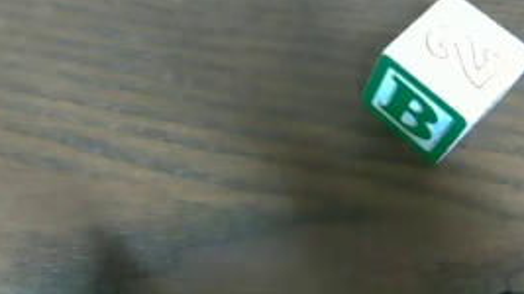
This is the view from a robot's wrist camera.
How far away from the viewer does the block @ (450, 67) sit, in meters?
0.171 m.
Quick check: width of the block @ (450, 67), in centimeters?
4.2 cm.
